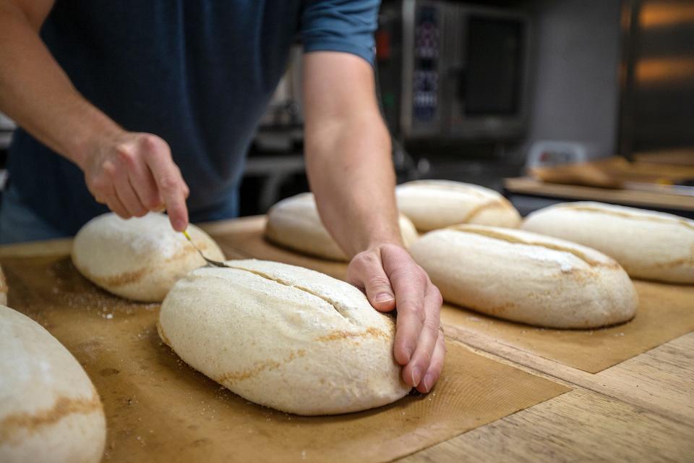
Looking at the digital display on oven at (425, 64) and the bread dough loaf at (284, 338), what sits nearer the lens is the bread dough loaf.
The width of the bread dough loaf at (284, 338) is 0.15 metres.
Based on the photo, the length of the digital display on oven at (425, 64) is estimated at 0.31 metres.
